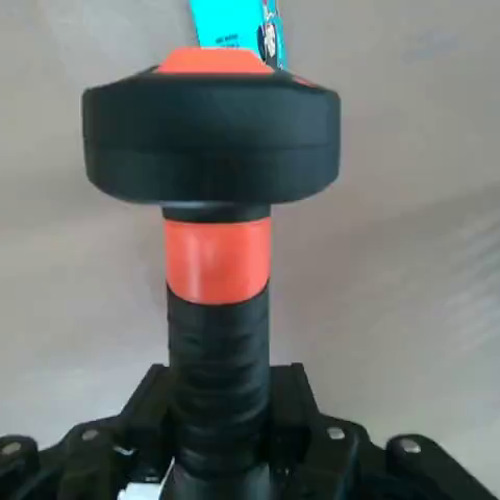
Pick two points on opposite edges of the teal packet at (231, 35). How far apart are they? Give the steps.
True size ≈ 5.0 cm
Endpoints: (197, 35), (283, 35)
Apparent size = 283 − 197 = 86 px
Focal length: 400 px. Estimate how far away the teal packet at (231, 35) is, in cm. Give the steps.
Depth = focal length × true size ÷ apparent size = 400 × 5.0 ÷ 86 = 23.3 cm
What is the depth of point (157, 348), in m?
0.31
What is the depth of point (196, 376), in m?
0.10
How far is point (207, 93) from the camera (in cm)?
7.0
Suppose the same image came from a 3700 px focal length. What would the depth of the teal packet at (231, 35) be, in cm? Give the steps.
Depth = focal length × true size ÷ apparent size = 3700 × 5.0 ÷ 86 = 215.1 cm
